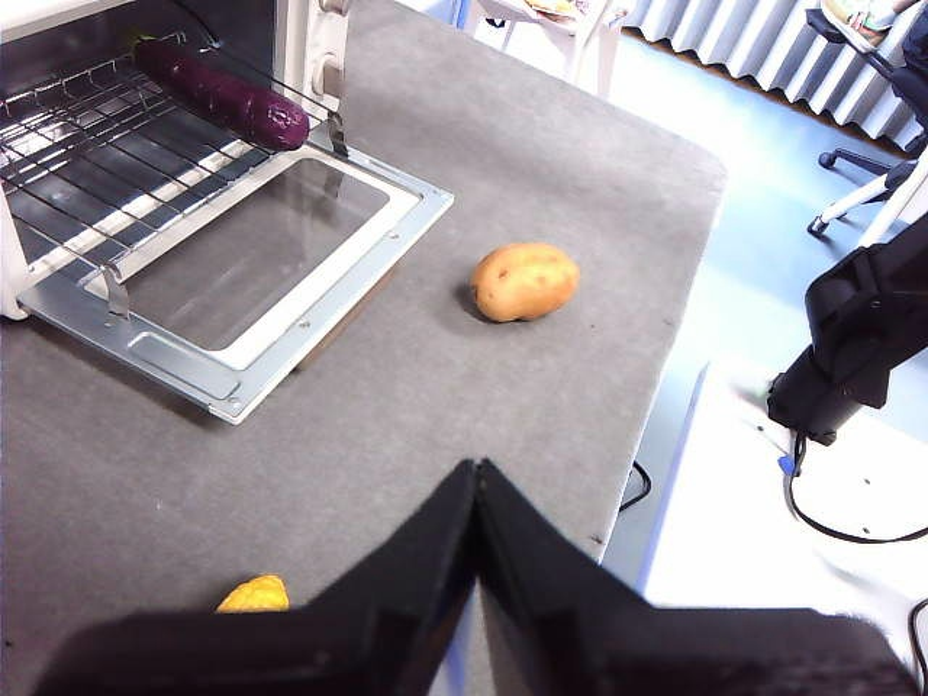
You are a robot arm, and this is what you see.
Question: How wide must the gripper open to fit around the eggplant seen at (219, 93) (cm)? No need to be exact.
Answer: 4 cm

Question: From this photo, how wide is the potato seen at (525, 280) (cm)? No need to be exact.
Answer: 6 cm

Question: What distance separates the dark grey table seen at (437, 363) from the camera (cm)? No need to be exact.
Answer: 51 cm

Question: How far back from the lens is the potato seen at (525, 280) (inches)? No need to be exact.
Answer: 20 in

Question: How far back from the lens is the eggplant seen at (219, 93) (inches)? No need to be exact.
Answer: 18 in

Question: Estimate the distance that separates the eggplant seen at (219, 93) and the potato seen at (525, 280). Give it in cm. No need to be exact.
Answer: 26 cm

